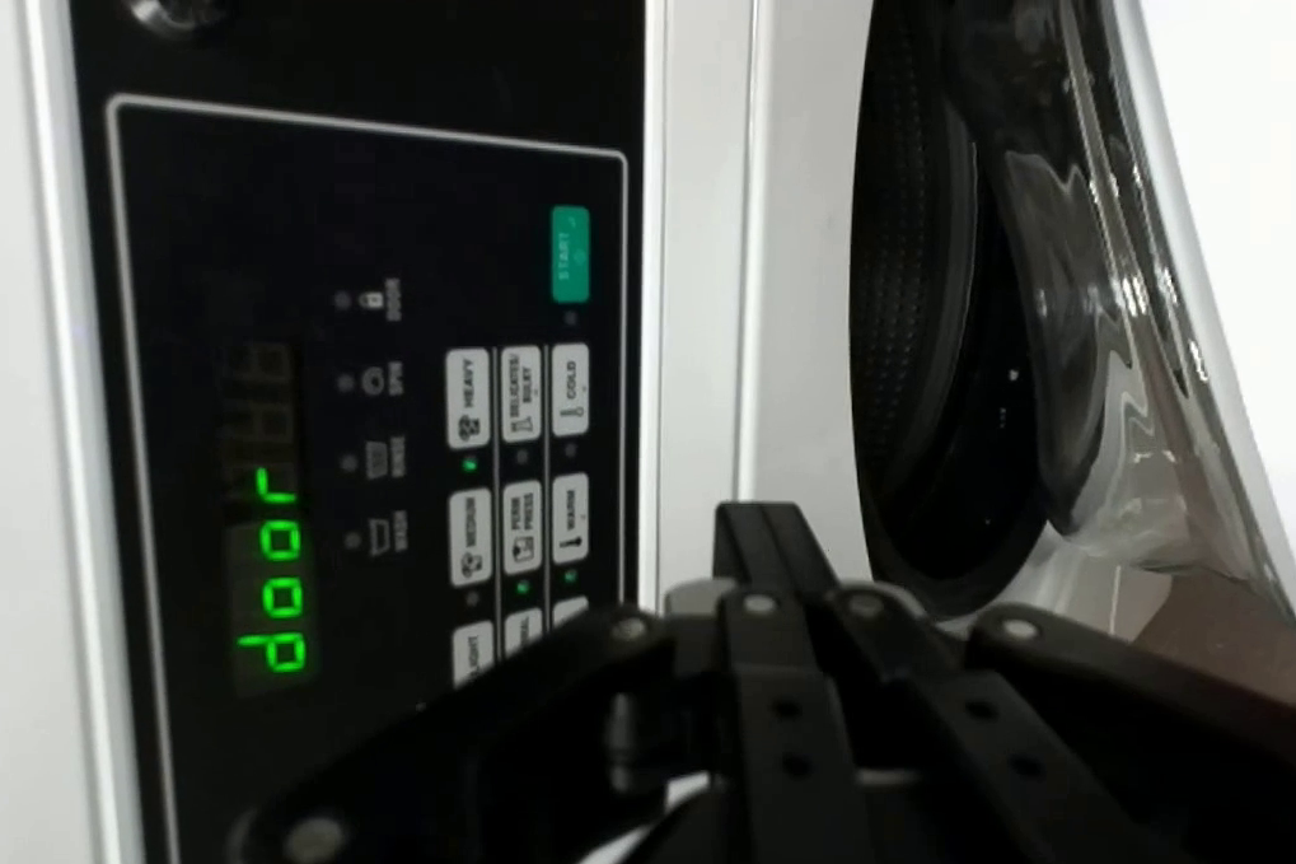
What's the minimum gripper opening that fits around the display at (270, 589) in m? 0.015m.
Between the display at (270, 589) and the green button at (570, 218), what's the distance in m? 0.113m.
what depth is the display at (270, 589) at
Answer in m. 0.199m.
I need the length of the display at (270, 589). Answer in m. 0.075m.
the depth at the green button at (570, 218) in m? 0.232m.
